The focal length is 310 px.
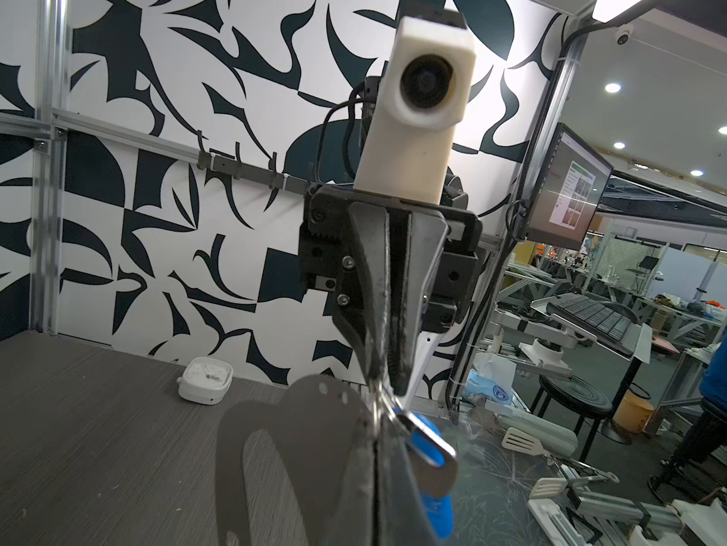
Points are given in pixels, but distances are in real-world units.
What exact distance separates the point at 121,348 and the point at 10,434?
1.004 ft

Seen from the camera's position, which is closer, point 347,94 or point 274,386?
point 347,94

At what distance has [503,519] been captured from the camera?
565 millimetres

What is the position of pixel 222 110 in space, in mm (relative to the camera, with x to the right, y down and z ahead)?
(-306, -333, 664)

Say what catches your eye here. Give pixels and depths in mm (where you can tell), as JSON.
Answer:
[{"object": "white square clock", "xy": [205, 380], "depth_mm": 649}, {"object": "blue key tag", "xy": [426, 444]}]

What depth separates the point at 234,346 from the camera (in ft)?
2.624

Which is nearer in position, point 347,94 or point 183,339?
point 347,94

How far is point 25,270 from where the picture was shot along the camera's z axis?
70.2 centimetres

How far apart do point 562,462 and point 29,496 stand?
3.191 ft

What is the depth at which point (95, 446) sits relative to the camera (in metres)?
0.513

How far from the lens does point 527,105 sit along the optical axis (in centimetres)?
67.0

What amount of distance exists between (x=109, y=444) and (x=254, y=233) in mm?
435

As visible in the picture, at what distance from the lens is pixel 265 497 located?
1.655 ft

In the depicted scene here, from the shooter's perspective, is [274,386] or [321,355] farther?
[321,355]

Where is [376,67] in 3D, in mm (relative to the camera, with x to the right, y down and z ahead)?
(31, -419, 647)

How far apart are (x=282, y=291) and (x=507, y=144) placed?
63.0 centimetres

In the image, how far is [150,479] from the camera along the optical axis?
0.487m

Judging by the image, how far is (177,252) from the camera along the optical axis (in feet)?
2.422
